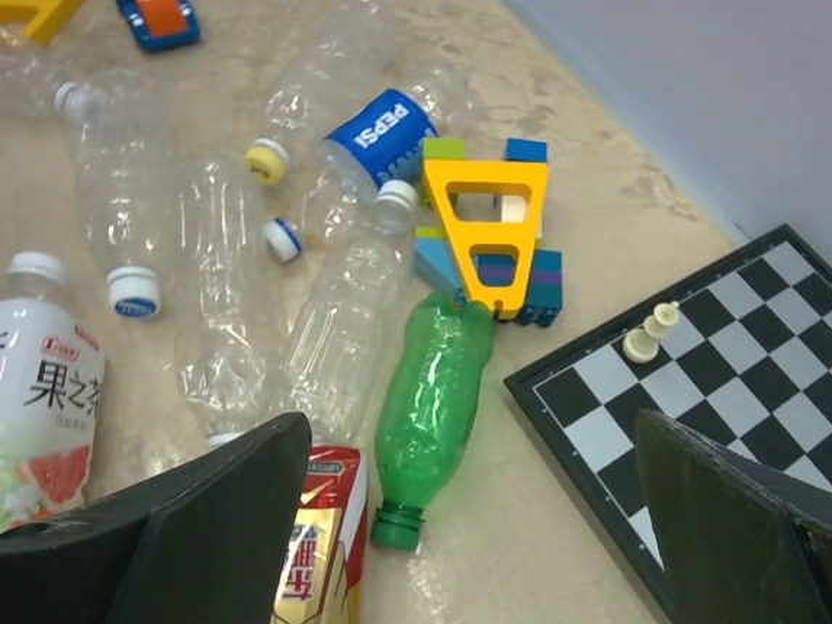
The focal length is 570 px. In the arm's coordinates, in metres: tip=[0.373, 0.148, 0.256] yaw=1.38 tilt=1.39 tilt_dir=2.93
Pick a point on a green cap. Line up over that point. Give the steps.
Green cap: pixel (398, 523)
Where the gripper would land: (422, 572)
Error right in the image ≈ -0.017 m
Error up in the image ≈ 0.023 m
Image right, in the arm's axes = (cos(yaw), sin(yaw)) = (cos(1.38), sin(1.38)) = (0.190, 0.982)
Image up, in the arm's axes = (-sin(yaw), cos(yaw)) = (-0.982, 0.190)
Move = error right × image right + error up × image up = -0.017 × (0.190, 0.982) + 0.023 × (-0.982, 0.190) = (-0.026, -0.012) m
New position = tip + move = (0.373, 0.148) + (-0.026, -0.012) = (0.347, 0.136) m
Length of the move = √((-0.026)² + (-0.012)²) = 0.029 m
Lined up already (within 0.02 m)? 0.029 ≥ 0.02, so no
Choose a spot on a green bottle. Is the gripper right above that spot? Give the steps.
Green bottle: pixel (430, 402)
Where the gripper would land: (422, 572)
Error right in the image ≈ -0.002 m
Error up in the image ≈ 0.090 m
Image right, in the arm's axes = (cos(yaw), sin(yaw)) = (cos(1.38), sin(1.38)) = (0.190, 0.982)
Image up, in the arm's axes = (-sin(yaw), cos(yaw)) = (-0.982, 0.190)
Move = error right × image right + error up × image up = -0.002 × (0.190, 0.982) + 0.090 × (-0.982, 0.190) = (-0.089, 0.015) m
New position = tip + move = (0.373, 0.148) + (-0.089, 0.015) = (0.284, 0.163) m
Length of the move = √((-0.089)² + 0.015²) = 0.090 m
Lined up (within 0.02 m)? 0.090 ≥ 0.02, so no
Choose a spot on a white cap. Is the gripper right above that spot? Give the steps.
White cap: pixel (134, 289)
Where the gripper would land: (422, 572)
Error right in the image ≈ -0.199 m
Error up in the image ≈ 0.162 m
Image right, in the arm's axes = (cos(yaw), sin(yaw)) = (cos(1.38), sin(1.38)) = (0.190, 0.982)
Image up, in the arm's axes = (-sin(yaw), cos(yaw)) = (-0.982, 0.190)
Move = error right × image right + error up × image up = -0.199 × (0.190, 0.982) + 0.162 × (-0.982, 0.190) = (-0.197, -0.165) m
New position = tip + move = (0.373, 0.148) + (-0.197, -0.165) = (0.176, -0.017) m
Length of the move = √((-0.197)² + (-0.165)²) = 0.257 m
Lined up (within 0.02 m)? 0.257 ≥ 0.02, so no
